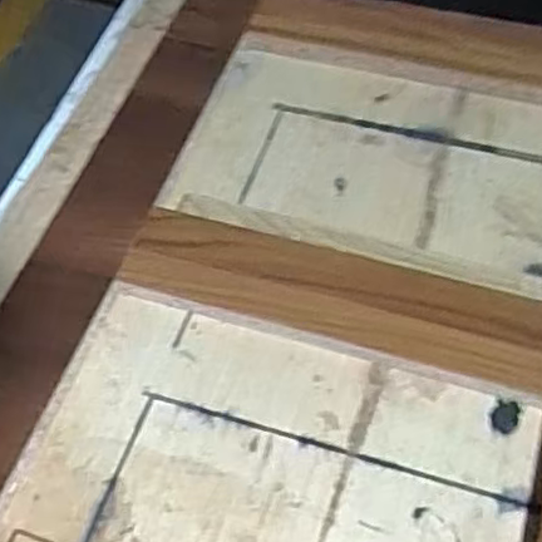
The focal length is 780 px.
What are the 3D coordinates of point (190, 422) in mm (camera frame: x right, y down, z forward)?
(-46, 86, 444)

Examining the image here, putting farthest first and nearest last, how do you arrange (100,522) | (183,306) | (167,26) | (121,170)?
(167,26) > (121,170) > (183,306) > (100,522)

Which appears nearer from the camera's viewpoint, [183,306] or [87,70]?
[183,306]

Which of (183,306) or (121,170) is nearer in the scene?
(183,306)

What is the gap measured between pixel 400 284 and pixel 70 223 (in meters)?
0.218

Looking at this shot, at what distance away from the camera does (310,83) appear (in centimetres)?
58.5

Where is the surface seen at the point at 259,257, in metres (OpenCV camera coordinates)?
(-0.007, -0.008, 0.484)

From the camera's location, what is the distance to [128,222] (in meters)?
0.502

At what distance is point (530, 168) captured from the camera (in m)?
0.529

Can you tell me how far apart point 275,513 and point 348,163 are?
0.247m

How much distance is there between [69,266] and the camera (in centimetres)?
49.3

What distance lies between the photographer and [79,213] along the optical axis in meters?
0.520

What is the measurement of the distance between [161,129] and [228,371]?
0.194 m

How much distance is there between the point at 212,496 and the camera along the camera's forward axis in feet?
1.376

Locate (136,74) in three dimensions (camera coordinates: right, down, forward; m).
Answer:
(-0.102, -0.148, 0.594)

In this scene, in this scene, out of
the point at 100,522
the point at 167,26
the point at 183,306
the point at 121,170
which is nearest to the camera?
the point at 100,522

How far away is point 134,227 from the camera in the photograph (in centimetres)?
50.0

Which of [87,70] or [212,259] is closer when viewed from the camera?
[212,259]

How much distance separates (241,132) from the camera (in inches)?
22.15

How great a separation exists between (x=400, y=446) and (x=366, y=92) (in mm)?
270

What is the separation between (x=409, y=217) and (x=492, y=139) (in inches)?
3.74

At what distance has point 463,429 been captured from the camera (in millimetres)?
429

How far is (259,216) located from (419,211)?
0.105 meters
